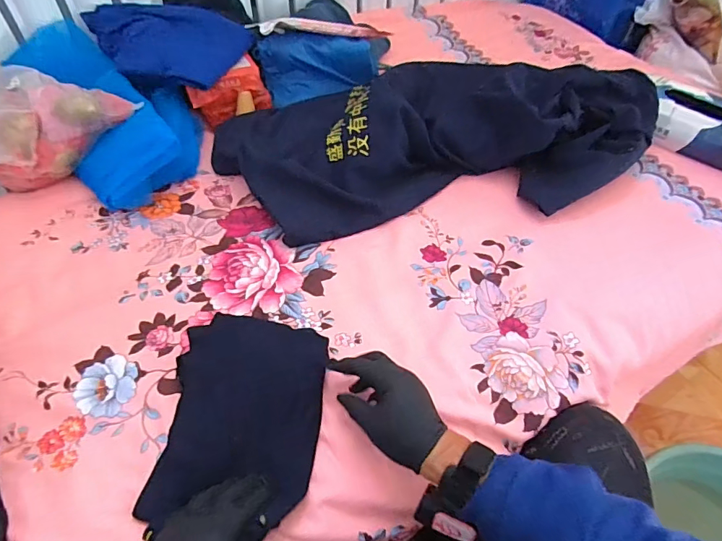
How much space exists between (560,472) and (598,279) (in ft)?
1.043

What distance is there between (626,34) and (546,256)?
34.70 inches

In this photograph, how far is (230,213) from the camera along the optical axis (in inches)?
26.34

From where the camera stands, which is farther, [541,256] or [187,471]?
[541,256]

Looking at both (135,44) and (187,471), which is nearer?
(187,471)

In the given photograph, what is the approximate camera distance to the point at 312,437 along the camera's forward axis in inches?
18.30

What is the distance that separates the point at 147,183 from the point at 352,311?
14.14 inches

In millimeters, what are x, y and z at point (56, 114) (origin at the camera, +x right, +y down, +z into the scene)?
(-421, -216, 661)

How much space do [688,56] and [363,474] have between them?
3.840 ft

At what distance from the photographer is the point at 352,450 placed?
0.469 m

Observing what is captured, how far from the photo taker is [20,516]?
41.9 centimetres

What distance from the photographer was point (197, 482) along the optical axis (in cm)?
42.0

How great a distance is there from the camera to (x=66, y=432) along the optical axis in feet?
1.525

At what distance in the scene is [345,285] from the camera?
1.916 ft

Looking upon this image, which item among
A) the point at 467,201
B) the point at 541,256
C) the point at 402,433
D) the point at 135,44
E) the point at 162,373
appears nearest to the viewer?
the point at 402,433

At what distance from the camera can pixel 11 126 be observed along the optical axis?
648 mm

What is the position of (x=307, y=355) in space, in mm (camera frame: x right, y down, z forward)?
(-57, 94, 503)

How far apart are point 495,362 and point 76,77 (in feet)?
2.621

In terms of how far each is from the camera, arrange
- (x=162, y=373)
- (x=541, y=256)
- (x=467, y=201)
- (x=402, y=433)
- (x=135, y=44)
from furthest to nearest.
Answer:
(x=135, y=44), (x=467, y=201), (x=541, y=256), (x=162, y=373), (x=402, y=433)

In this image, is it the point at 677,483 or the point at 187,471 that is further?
the point at 677,483

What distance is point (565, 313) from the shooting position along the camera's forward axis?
0.562 meters

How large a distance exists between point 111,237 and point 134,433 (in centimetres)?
29.8

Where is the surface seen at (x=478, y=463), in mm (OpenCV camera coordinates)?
(98, 159, 369)
